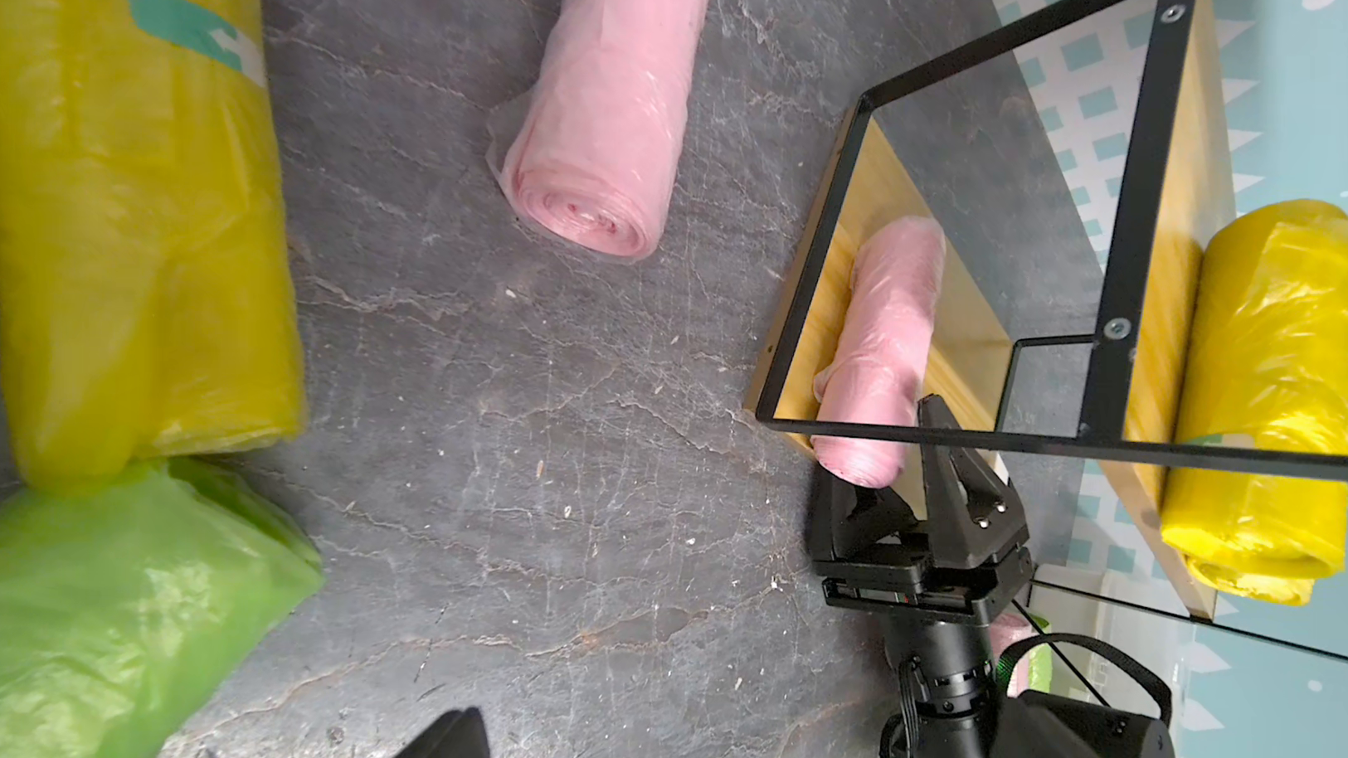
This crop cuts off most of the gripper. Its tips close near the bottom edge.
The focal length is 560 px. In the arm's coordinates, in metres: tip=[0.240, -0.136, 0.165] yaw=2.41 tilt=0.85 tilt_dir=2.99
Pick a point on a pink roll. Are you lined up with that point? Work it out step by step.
Pink roll: at (585, 172)
Going straight down, the gripper lands at: (446, 564)
Gap right in the picture ≈ 0.032 m
Gap up in the picture ≈ 0.130 m
Picture right, in the arm's axes = (cos(yaw), sin(yaw)) = (cos(2.41), sin(2.41)) = (-0.744, 0.668)
Picture up, in the arm's axes = (-sin(yaw), cos(yaw)) = (-0.668, -0.744)
Move = gap right × picture right + gap up × picture up = 0.032 × (-0.744, 0.668) + 0.130 × (-0.668, -0.744) = (-0.111, -0.075) m
Target = tip + move = (0.240, -0.136) + (-0.111, -0.075) = (0.129, -0.211) m
Length of the move = √((-0.111)² + (-0.075)²) = 0.134 m
Lined up (within 0.02 m)? 0.134 ≥ 0.02, so no
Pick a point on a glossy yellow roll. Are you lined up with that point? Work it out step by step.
Glossy yellow roll: at (1282, 390)
Going straight down, the gripper lands at: (446, 564)
Gap right in the picture ≈ 0.217 m
Gap up in the picture ≈ 0.059 m
Picture right, in the arm's axes = (cos(yaw), sin(yaw)) = (cos(2.41), sin(2.41)) = (-0.744, 0.668)
Picture up, in the arm's axes = (-sin(yaw), cos(yaw)) = (-0.668, -0.744)
Move = gap right × picture right + gap up × picture up = 0.217 × (-0.744, 0.668) + 0.059 × (-0.668, -0.744) = (-0.201, 0.101) m
Target = tip + move = (0.240, -0.136) + (-0.201, 0.101) = (0.039, -0.035) m
Length of the move = √((-0.201)² + 0.101²) = 0.225 m
Lined up (within 0.02 m)? 0.225 ≥ 0.02, so no
